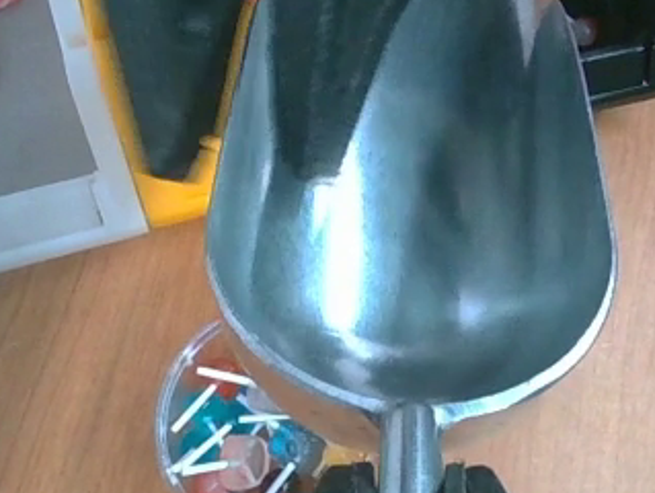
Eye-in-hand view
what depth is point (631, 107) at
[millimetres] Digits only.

386

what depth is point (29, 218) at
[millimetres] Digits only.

311

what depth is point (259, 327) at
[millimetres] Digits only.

115

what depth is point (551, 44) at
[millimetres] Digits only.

134

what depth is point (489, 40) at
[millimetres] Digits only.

138

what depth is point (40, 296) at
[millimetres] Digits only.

343

